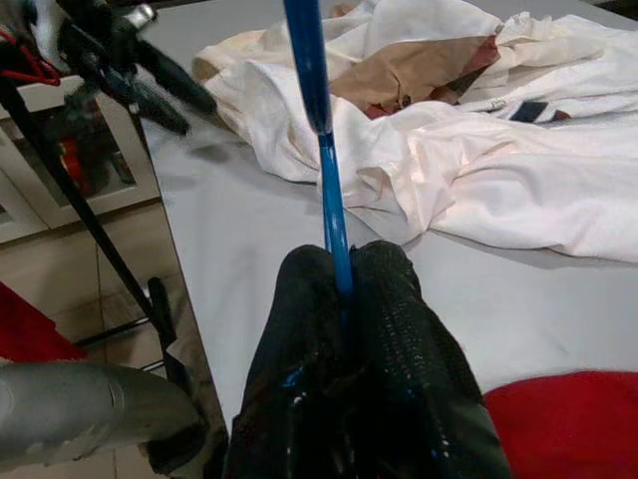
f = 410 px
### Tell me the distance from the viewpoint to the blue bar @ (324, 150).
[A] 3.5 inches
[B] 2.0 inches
A

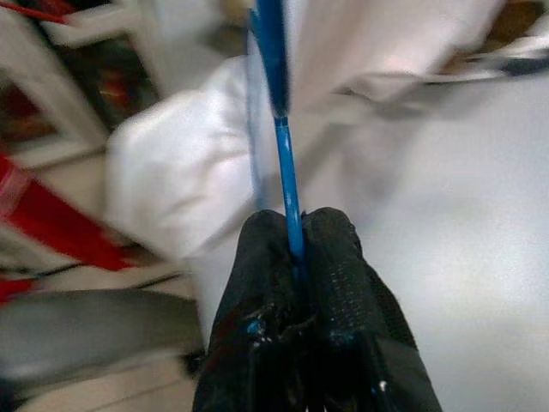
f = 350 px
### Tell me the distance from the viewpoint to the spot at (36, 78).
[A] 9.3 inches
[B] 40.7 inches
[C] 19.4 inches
B

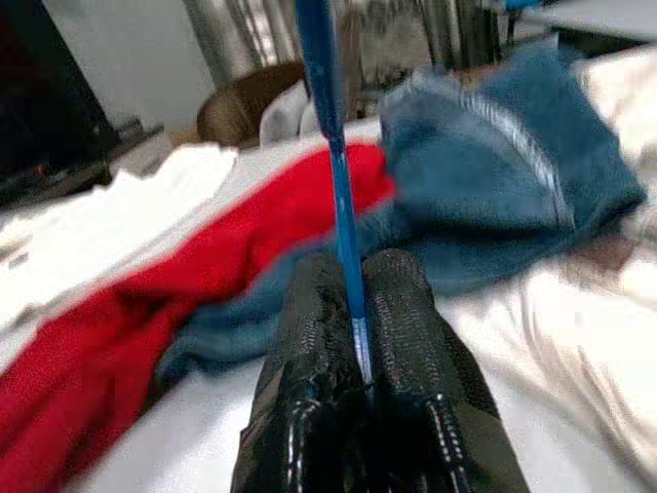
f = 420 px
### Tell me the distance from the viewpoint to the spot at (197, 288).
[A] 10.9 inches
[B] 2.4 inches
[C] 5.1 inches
A

